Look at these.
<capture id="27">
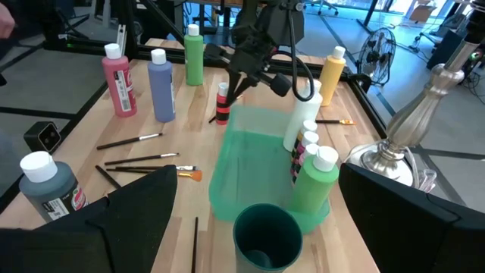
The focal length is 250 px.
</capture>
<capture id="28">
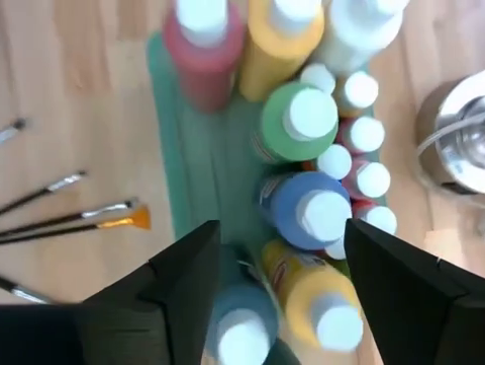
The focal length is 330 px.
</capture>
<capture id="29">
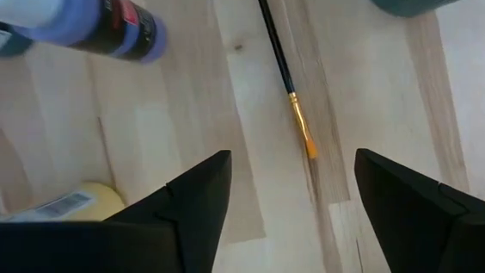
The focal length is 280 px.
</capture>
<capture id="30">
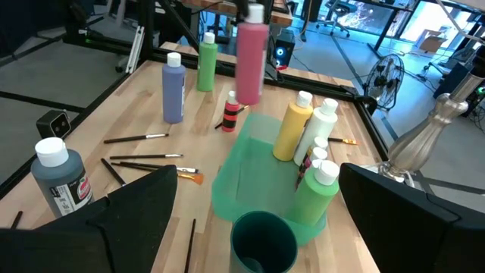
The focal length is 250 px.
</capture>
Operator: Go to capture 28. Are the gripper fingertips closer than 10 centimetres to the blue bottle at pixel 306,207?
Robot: yes
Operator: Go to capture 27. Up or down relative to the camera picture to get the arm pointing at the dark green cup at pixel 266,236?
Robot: Down.
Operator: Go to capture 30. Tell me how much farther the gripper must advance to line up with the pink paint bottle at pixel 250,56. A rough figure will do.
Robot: Approx. 32 centimetres.
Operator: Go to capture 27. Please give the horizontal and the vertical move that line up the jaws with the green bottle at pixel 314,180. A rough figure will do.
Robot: Adjust 9 centimetres to the right and 12 centimetres down.
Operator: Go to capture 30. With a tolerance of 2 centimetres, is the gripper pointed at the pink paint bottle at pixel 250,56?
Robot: no
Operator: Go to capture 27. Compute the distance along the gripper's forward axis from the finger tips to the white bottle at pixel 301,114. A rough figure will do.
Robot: I'd say 36 centimetres.
